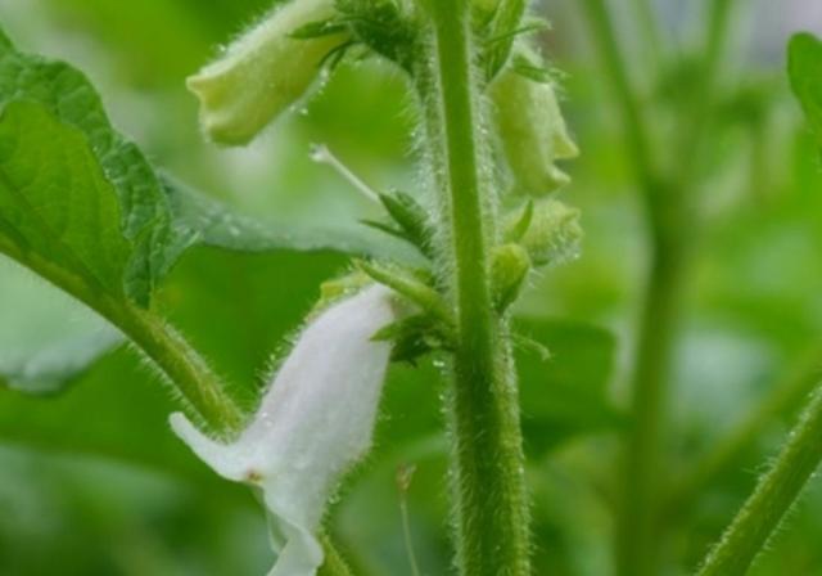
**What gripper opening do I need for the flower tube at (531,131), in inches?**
0.4 inches

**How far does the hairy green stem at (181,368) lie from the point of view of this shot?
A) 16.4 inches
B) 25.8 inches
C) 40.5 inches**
A)

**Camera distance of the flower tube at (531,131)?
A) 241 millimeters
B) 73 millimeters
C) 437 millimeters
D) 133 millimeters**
C)

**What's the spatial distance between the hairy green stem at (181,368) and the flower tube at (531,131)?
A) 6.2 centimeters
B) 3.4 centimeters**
A)

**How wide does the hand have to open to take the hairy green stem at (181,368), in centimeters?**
0.5 centimeters

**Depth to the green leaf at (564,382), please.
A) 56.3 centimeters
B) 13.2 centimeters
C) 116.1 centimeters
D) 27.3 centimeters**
A)

